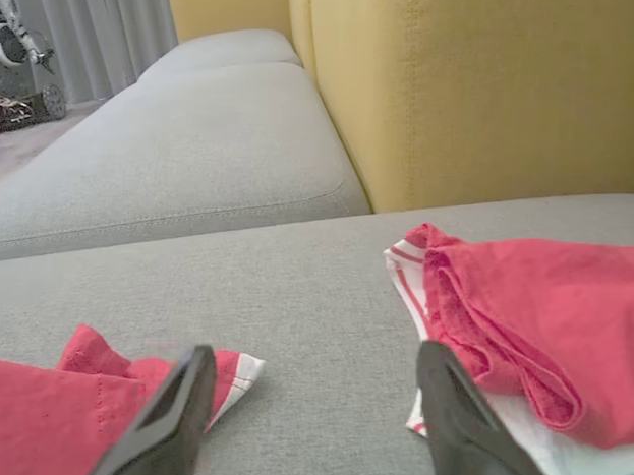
the spot at pixel (591,369) vs the spot at pixel (55,48) closest = spot at pixel (591,369)
shallower of the spot at pixel (37,409) and the spot at pixel (499,137) = spot at pixel (37,409)
measured depth of the spot at pixel (230,287) (millimeters) = 343
the spot at pixel (166,40) range from camera (millimeters) = 3576
the spot at pixel (597,293) z distance from camera (millimeters) = 245
est. distance the spot at pixel (55,48) to the spot at pixel (499,137) (millimeters) = 3711
